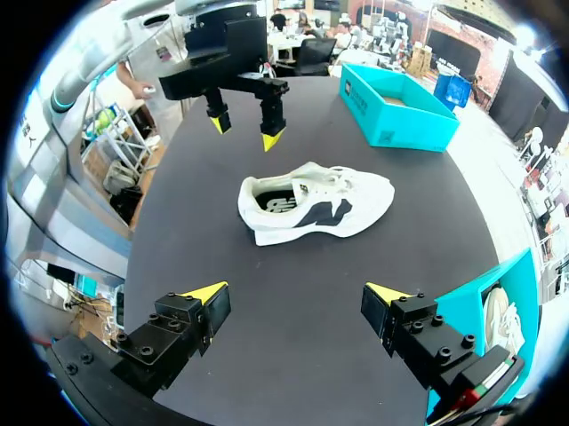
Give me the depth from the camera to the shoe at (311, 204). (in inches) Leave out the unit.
10.6

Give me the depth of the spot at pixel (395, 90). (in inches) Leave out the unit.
23.0

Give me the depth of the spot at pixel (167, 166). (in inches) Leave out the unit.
17.8

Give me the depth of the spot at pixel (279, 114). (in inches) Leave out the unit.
7.4

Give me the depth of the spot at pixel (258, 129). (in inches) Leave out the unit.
19.8

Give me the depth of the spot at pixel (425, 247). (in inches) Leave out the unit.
12.6

